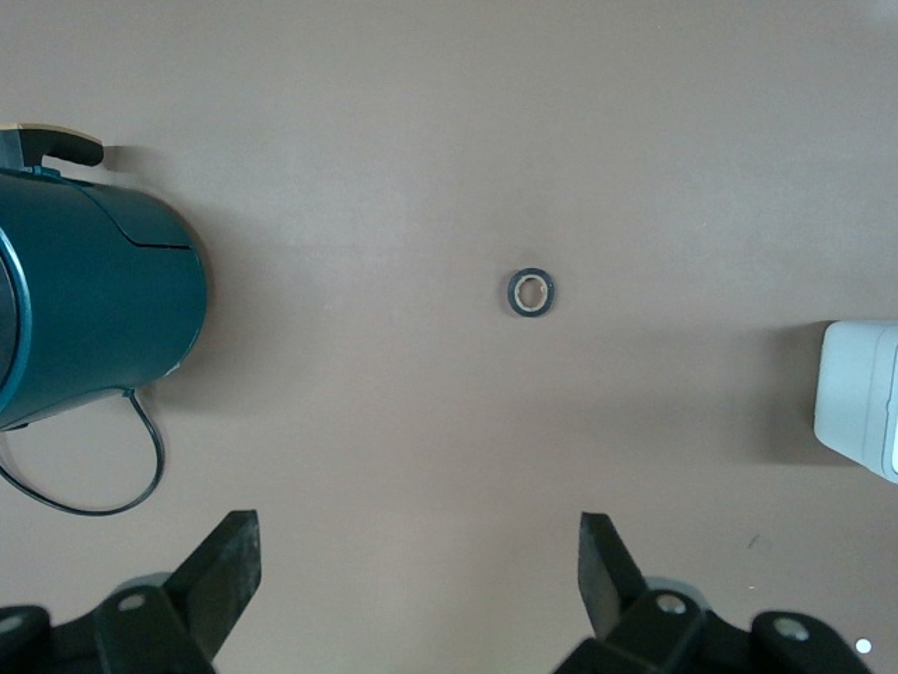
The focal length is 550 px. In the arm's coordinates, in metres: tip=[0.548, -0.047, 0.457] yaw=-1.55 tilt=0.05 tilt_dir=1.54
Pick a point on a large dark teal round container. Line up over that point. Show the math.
Large dark teal round container: at (84, 316)
Going straight down, the gripper lands at: (464, 362)
Offset right in the picture ~ -0.295 m
Offset up in the picture ~ 0.067 m
Picture right, in the arm's axes = (cos(yaw), sin(yaw)) = (cos(-1.55), sin(-1.55)) = (0.021, -1.000)
Picture up, in the arm's axes = (-sin(yaw), cos(yaw)) = (1.000, 0.021)
Move = offset right * picture right + offset up * picture up = -0.295 * (0.021, -1.000) + 0.067 * (1.000, 0.021) = (0.061, 0.296) m
Target = tip + move = (0.548, -0.047) + (0.061, 0.296) = (0.609, 0.249) m
Distance to move = sqrt(0.061**2 + 0.296**2) = 0.302 m
Lined up before moving (within 0.02 m)? 0.302 >= 0.02, so no
